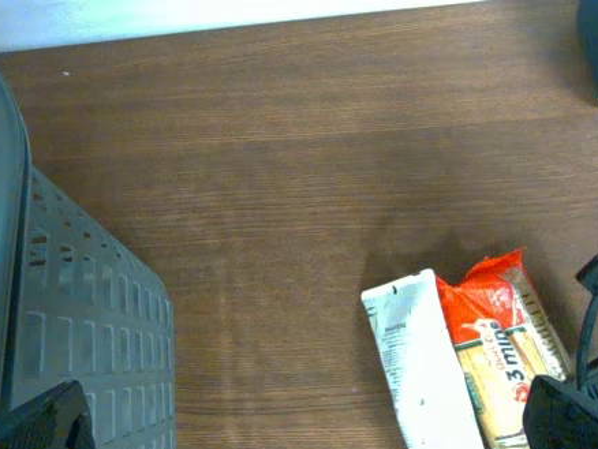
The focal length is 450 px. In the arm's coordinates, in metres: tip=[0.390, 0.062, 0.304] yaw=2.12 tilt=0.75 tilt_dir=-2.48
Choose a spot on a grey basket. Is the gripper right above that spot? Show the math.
Grey basket: pixel (22, 306)
Spot straight below the gripper: (344, 383)
Error right in the image ≈ -0.101 m
Error up in the image ≈ 0.027 m
Image right, in the arm's axes = (cos(yaw), sin(yaw)) = (cos(2.12), sin(2.12)) = (-0.522, 0.853)
Image up, in the arm's axes = (-sin(yaw), cos(yaw)) = (-0.853, -0.522)
Move = error right · image right + error up · image up = -0.101 · (-0.522, 0.853) + 0.027 · (-0.853, -0.522) = (0.030, -0.100) m
Goal = tip + move = (0.390, 0.062) + (0.030, -0.100) = (0.420, -0.038) m
Distance to move = √(0.030² + (-0.100)²) = 0.104 m
Lined up (within 0.02 m)? 0.104 ≥ 0.02, so no
